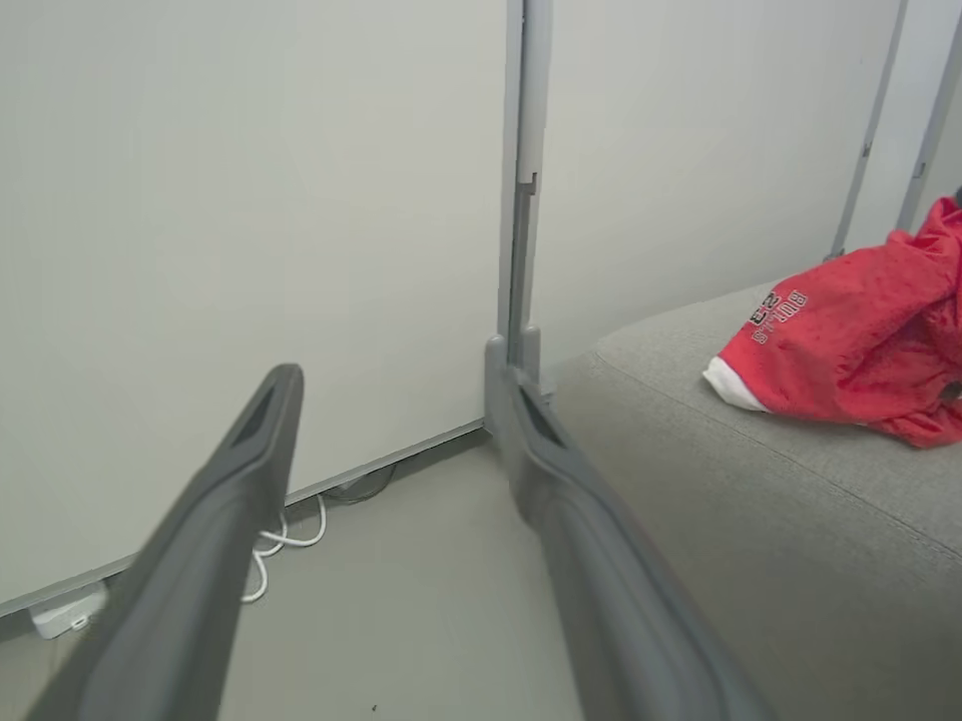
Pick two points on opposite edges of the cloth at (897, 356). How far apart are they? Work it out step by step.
Real size ≈ 17.1 cm
Endpoints: (844, 255), (943, 444)
Apparent size = √((943 - 844)² + (444 - 255)²) = 213 px
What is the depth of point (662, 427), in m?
0.478
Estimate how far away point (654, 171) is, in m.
0.884
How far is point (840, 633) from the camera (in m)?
0.344
